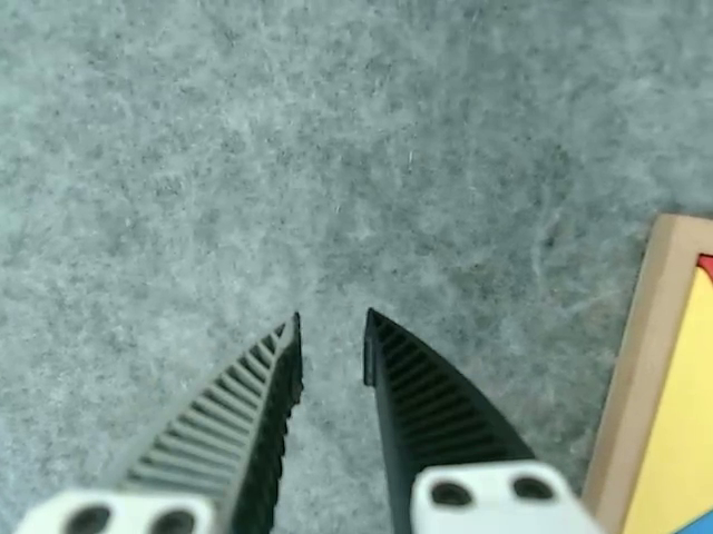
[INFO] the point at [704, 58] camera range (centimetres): 13.2
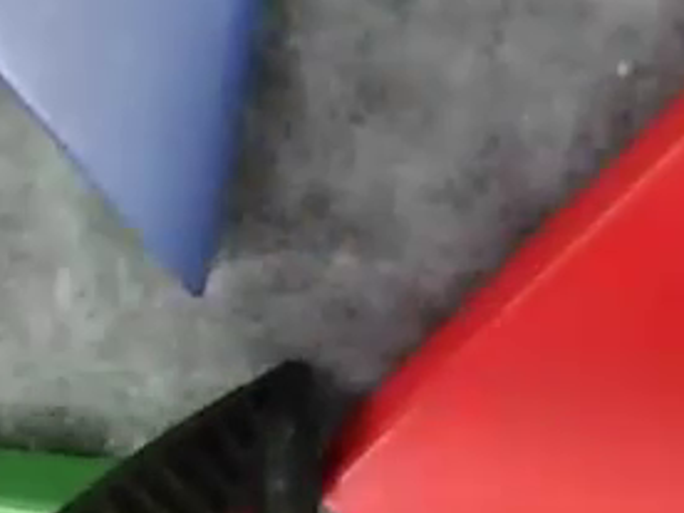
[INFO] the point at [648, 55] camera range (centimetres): 9.3
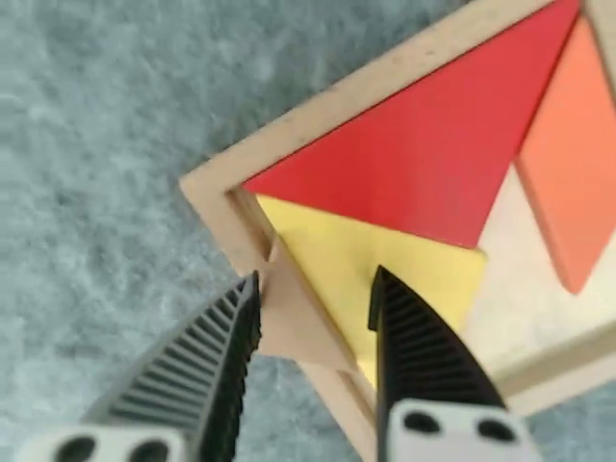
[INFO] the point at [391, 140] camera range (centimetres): 10.6
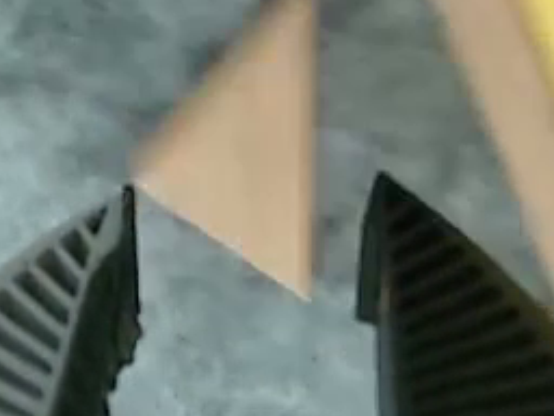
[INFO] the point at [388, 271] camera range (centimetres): 10.9
